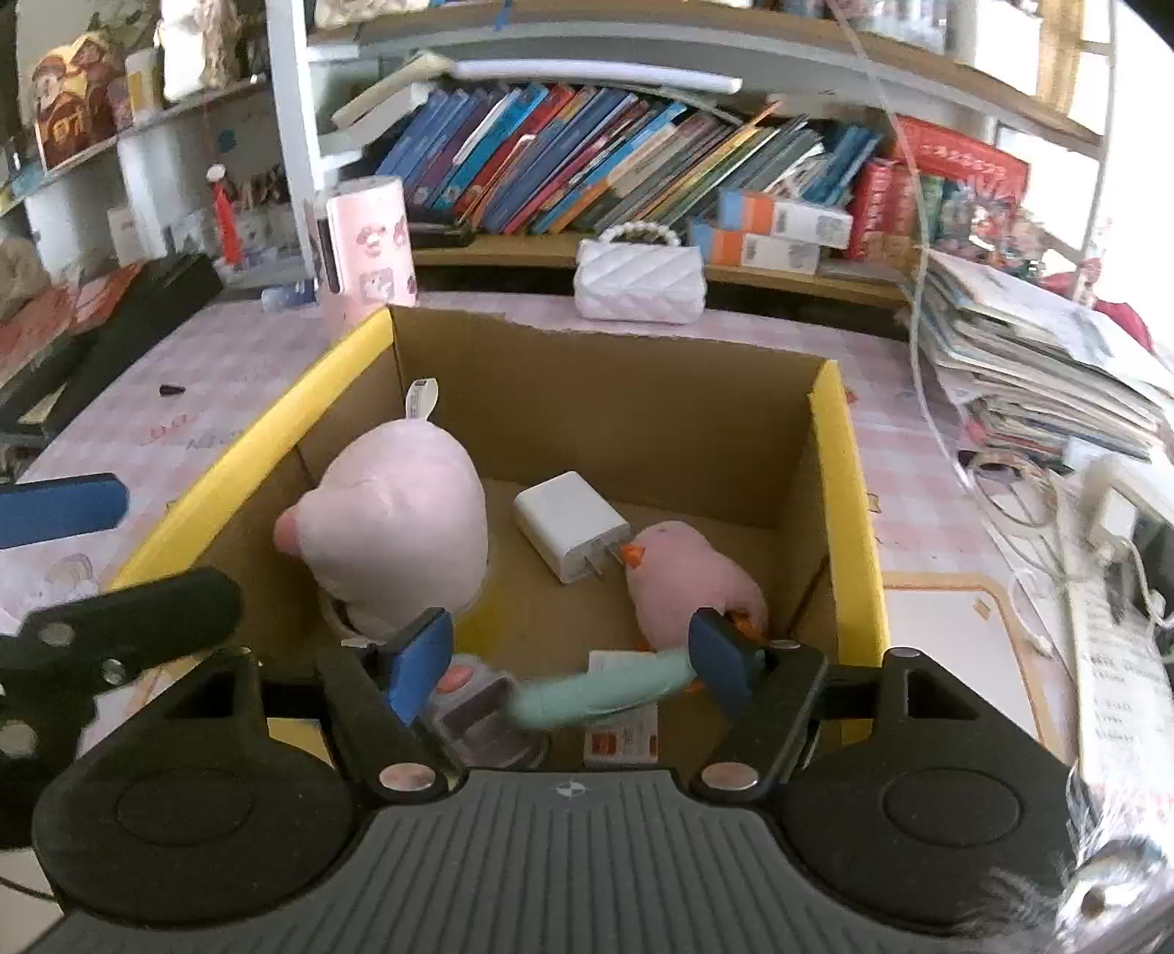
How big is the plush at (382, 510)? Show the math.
Physical size ≈ 8.1 cm
Opposite edges: (334, 460), (471, 603)
Size in pixels = √((471 − 334)² + (603 − 460)²) = 198 px
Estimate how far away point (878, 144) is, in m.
0.47
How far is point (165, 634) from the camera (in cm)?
8.3
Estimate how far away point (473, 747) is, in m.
0.19
